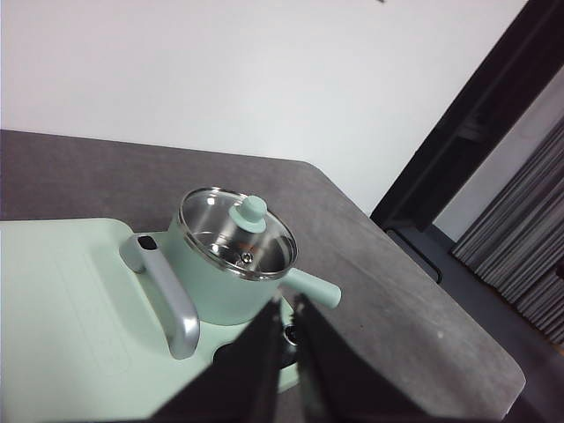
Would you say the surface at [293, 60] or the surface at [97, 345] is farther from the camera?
The surface at [293, 60] is deeper.
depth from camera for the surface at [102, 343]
Its depth is about 34.9 centimeters.
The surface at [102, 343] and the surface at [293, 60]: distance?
About 75.6 centimeters.
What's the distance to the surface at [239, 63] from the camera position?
About 83.5 centimeters from the camera.
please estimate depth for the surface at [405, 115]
Estimated at 139.9 centimeters.
